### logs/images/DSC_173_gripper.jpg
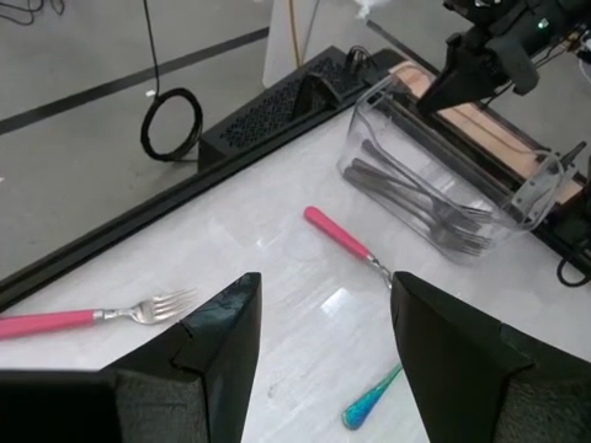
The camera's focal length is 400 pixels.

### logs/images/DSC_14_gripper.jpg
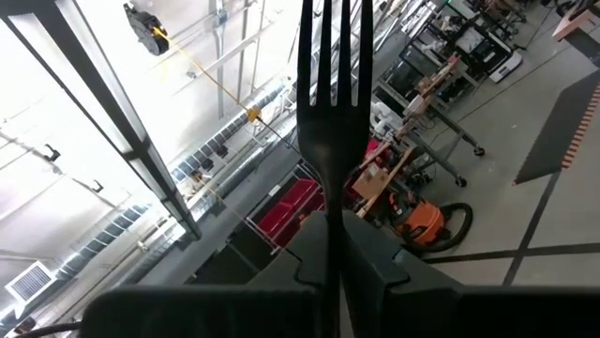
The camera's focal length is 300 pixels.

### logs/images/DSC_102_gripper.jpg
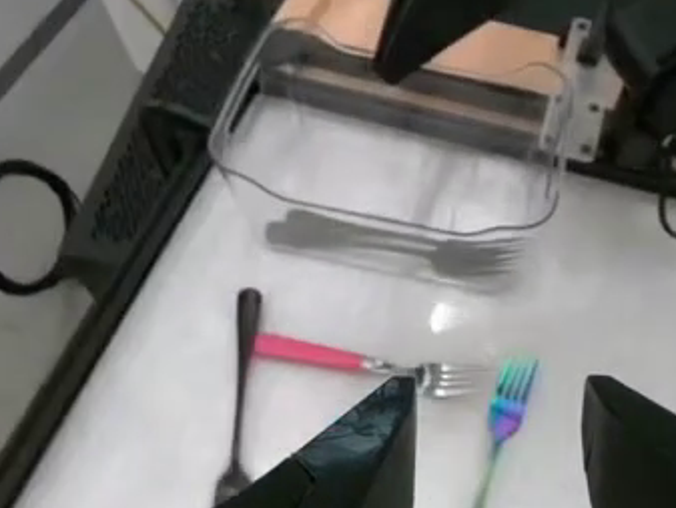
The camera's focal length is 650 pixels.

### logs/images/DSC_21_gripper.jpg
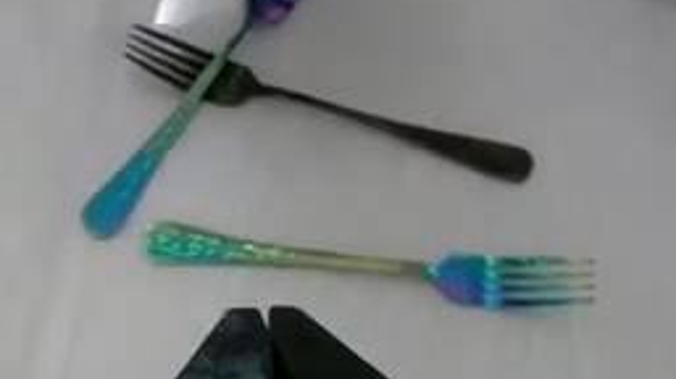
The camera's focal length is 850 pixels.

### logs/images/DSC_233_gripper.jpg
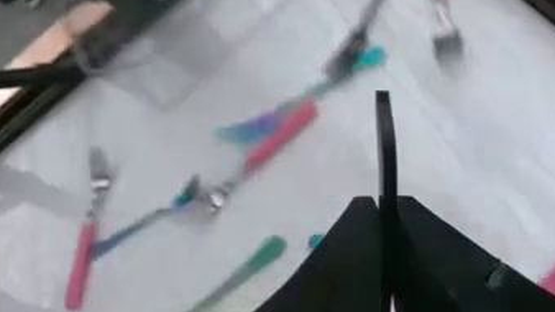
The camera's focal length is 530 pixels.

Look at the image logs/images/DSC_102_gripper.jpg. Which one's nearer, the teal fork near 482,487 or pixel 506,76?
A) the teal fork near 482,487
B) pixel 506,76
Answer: A
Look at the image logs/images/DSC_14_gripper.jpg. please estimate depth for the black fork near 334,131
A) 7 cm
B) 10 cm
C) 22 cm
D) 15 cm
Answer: B
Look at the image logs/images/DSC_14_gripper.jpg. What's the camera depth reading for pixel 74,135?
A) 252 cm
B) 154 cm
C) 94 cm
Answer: A
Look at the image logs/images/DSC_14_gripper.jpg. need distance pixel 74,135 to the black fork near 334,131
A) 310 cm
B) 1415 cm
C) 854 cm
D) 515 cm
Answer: A
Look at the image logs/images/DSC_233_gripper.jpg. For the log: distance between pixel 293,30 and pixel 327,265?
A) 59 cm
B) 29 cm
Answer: A
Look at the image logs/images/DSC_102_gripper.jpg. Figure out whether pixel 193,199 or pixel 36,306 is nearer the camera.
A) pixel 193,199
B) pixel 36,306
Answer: A
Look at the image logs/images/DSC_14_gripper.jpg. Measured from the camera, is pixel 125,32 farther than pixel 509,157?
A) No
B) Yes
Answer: A
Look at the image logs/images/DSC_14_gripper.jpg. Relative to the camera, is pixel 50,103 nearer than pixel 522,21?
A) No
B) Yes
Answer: B
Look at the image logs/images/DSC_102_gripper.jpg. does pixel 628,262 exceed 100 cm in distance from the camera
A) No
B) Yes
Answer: A
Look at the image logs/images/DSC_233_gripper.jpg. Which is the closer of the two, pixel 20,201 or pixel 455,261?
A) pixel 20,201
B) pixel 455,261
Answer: B
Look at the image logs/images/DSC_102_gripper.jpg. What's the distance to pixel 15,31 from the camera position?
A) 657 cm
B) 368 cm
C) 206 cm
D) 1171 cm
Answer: C
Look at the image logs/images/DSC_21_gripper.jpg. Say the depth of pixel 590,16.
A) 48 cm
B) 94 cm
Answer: A
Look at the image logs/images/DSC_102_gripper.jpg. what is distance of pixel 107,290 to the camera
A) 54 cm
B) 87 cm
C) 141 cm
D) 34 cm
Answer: A
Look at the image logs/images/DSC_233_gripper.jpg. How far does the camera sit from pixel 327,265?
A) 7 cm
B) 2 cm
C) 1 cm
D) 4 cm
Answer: A
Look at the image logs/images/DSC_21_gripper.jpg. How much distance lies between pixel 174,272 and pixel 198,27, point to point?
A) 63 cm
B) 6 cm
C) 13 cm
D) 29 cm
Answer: C
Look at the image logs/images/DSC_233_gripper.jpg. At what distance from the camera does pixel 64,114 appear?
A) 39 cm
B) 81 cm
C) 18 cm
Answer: B
